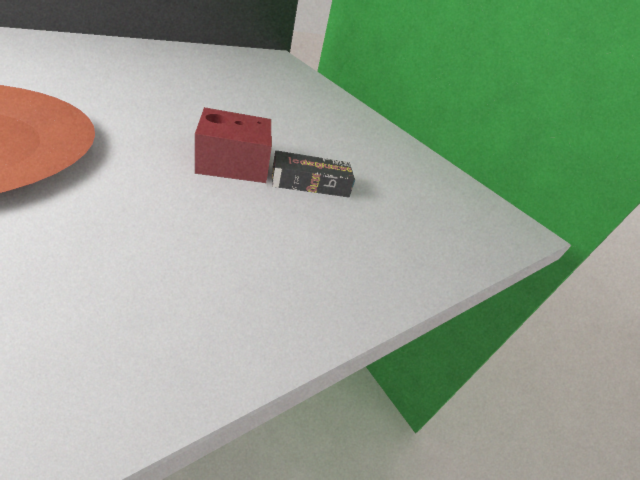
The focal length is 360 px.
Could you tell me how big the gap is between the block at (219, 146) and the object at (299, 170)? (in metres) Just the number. 0.007
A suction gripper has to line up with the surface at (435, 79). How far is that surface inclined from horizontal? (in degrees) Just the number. 90
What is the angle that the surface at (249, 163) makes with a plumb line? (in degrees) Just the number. 0
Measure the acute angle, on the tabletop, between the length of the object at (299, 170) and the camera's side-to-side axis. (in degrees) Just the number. 6
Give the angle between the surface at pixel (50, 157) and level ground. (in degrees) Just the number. 13
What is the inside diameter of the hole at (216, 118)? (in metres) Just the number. 0.026
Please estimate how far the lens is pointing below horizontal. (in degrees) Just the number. 39
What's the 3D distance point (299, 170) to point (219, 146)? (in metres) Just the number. 0.097
